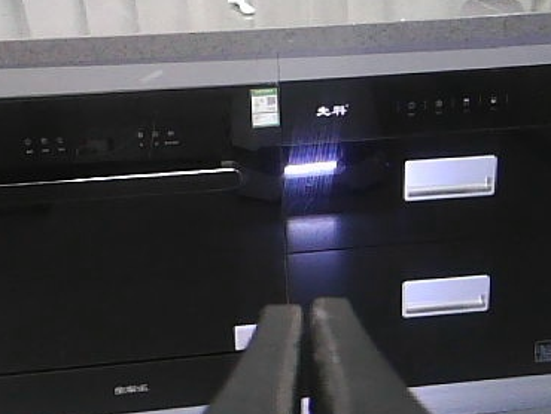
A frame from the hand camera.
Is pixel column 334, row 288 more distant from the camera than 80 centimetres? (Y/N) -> Y
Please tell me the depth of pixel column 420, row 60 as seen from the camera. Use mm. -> 1191 millimetres
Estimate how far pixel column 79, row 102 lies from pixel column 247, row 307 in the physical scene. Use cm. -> 46.8 centimetres
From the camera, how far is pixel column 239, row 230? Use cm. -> 128.9 centimetres
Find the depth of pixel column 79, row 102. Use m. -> 1.178 metres
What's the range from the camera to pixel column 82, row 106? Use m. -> 1.181 metres
